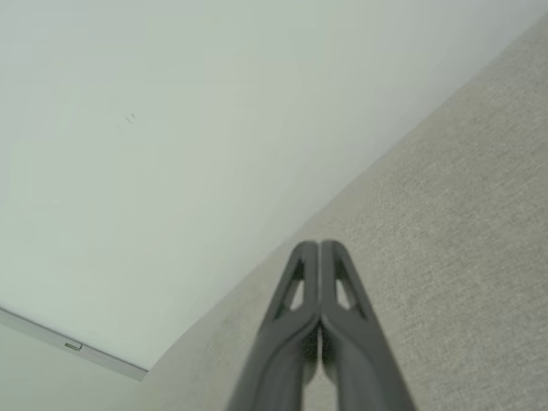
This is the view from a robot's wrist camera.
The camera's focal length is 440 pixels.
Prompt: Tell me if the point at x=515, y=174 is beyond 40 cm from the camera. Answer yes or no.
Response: No

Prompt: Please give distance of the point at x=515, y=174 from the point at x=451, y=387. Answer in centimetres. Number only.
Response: 13.6

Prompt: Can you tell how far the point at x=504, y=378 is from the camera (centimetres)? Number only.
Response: 18.8

